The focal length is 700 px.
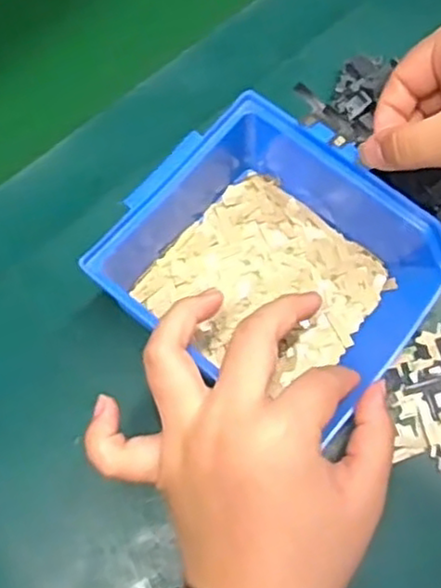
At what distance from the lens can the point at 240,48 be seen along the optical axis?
409mm

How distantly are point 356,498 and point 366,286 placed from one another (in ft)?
0.41

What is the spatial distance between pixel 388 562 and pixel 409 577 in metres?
0.01

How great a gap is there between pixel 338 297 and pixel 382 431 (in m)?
0.09

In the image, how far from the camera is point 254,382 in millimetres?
275

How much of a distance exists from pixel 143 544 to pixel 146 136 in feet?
0.71

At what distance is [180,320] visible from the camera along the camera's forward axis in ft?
0.94

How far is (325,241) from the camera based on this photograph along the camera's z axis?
373 mm

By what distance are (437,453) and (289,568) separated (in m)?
0.12

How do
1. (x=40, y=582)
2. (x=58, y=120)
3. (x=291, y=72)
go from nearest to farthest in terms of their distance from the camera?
(x=40, y=582)
(x=291, y=72)
(x=58, y=120)

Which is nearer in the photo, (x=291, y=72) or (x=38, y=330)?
(x=38, y=330)

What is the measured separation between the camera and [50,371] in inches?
14.29

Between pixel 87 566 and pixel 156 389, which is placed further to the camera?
pixel 87 566

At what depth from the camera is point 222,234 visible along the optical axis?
1.229ft

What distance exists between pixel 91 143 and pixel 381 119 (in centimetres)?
16.8

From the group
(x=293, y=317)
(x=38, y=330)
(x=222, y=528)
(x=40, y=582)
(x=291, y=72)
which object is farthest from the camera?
(x=291, y=72)

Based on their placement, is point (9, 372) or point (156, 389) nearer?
point (156, 389)

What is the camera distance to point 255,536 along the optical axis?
254 millimetres

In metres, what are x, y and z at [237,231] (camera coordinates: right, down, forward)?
(0.010, -0.034, 0.374)

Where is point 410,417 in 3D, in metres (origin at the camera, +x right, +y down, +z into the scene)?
(0.096, 0.062, 0.345)

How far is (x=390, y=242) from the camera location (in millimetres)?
363

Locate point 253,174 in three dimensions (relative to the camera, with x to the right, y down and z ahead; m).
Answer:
(0.019, -0.068, 0.390)

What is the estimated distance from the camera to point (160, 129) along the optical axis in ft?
1.31
